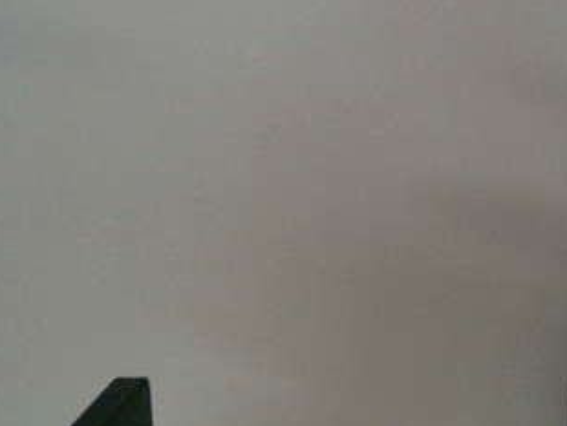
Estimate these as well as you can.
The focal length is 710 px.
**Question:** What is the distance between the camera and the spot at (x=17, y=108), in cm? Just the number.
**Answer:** 56.6

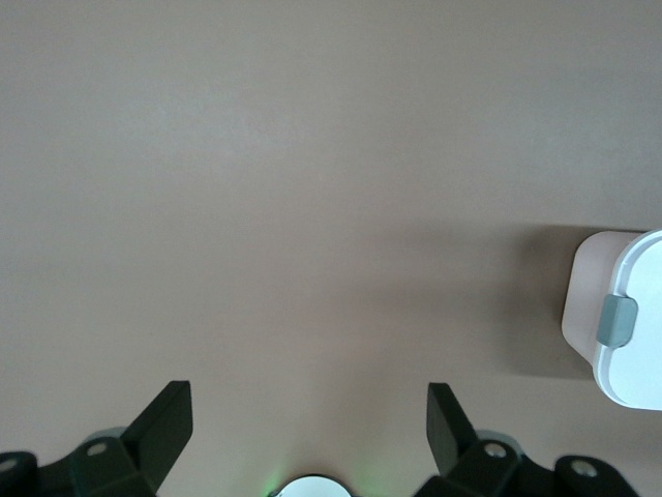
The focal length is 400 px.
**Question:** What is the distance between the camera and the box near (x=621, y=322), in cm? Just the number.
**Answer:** 48.8

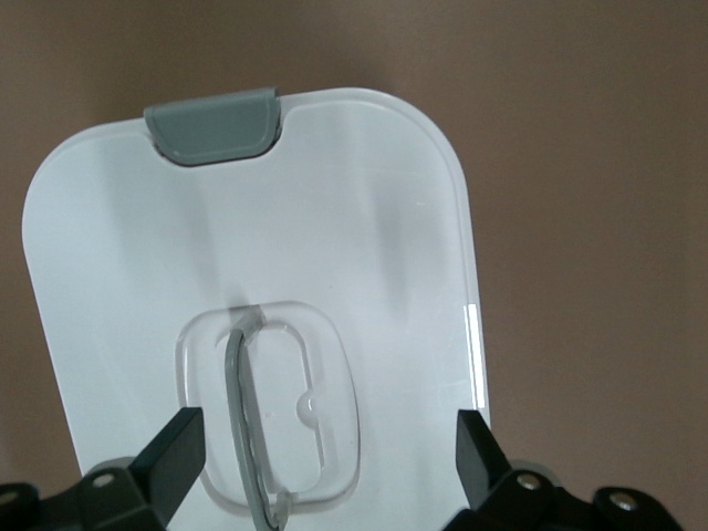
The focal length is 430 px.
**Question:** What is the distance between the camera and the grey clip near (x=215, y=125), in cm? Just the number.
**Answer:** 20.4

